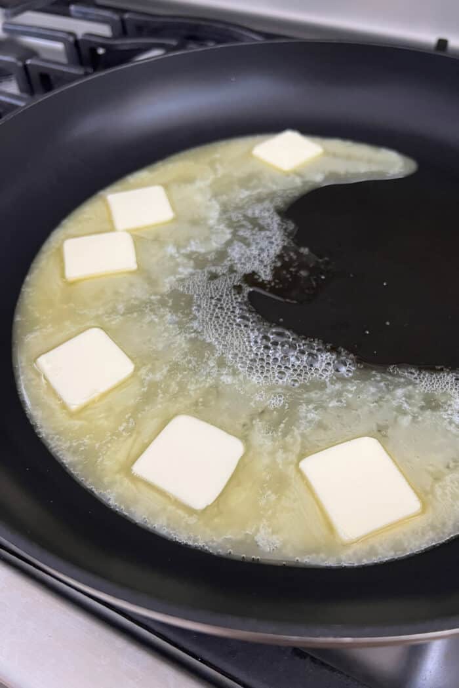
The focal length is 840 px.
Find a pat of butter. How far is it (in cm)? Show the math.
Location: (360, 487)
Edge pixels: (307, 456), (405, 518)
Size in the image = √((405 − 307)² + (518 − 456)²) = 116 px
Real size ≈ 3.9 cm
Depth = focal length × real size ÷ size in the image = 840 × 3.9 ÷ 116 = 28.2 cm
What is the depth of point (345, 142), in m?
0.420
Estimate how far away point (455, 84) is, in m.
0.407
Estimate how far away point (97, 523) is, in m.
0.273
